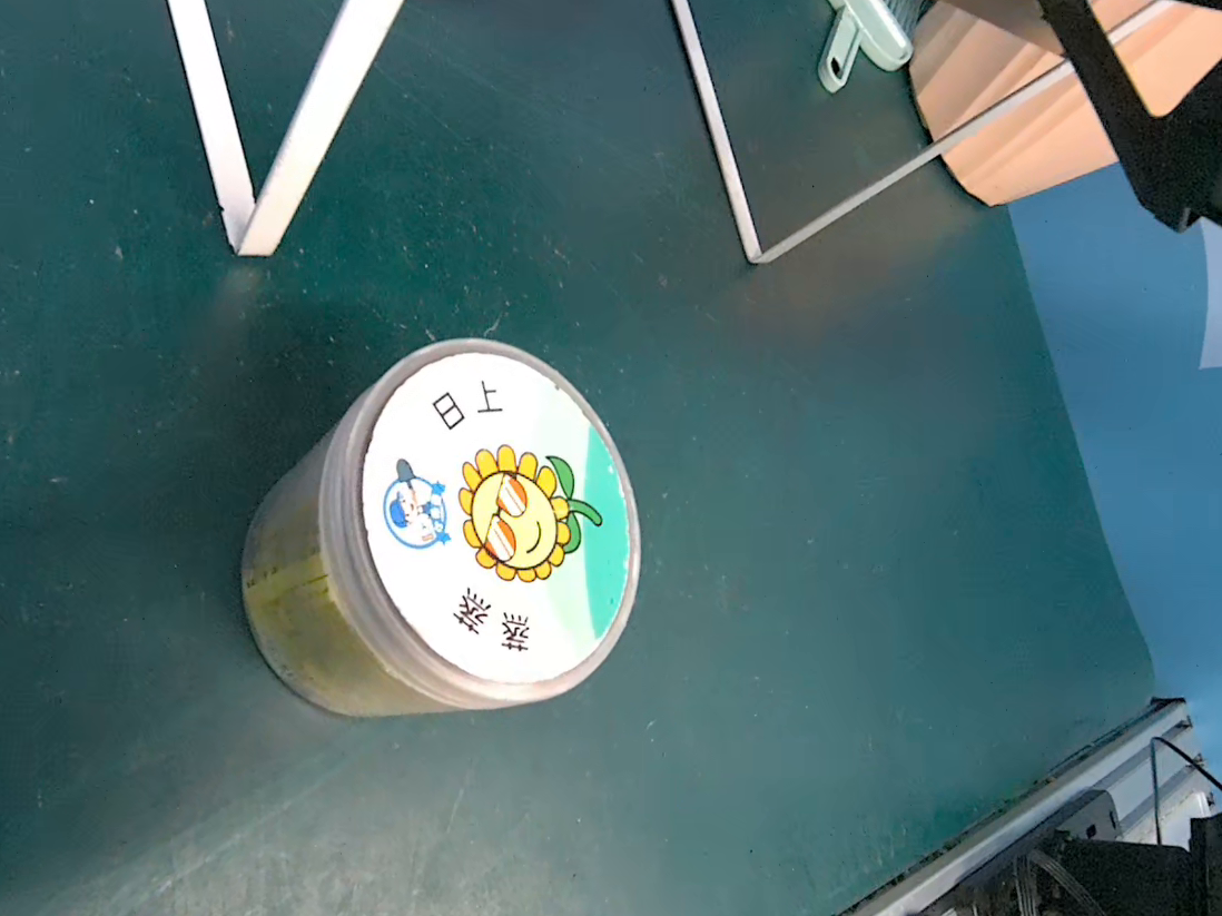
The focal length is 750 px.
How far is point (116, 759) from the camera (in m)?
0.189
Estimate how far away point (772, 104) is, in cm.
43.6
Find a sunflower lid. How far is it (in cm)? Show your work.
Pixel: (499, 511)
Edges: (429, 364), (567, 672)
Apparent size = sqrt((567 - 429)**2 + (672 - 364)**2) = 338 px
Real size ~ 7.2 cm
Depth = focal length * real size / apparent size = 750 * 7.2 / 338 = 16.0 cm
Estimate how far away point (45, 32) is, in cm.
21.6
